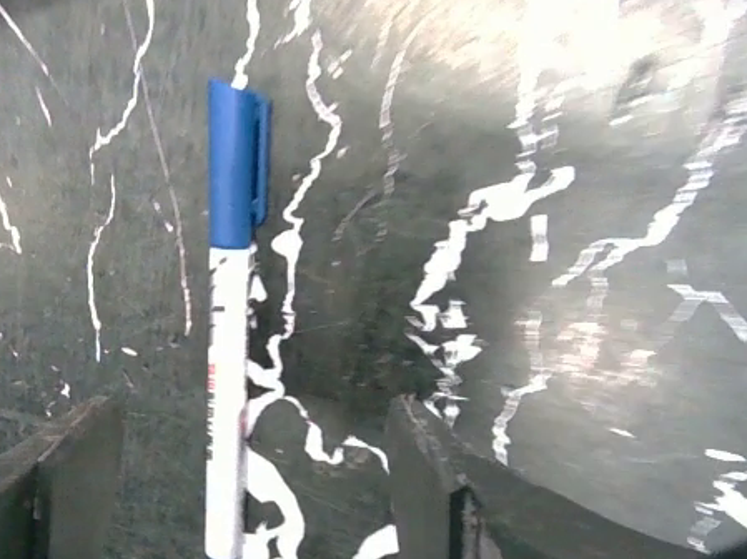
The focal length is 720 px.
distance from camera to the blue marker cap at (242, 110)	174 millimeters
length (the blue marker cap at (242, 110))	39 millimeters
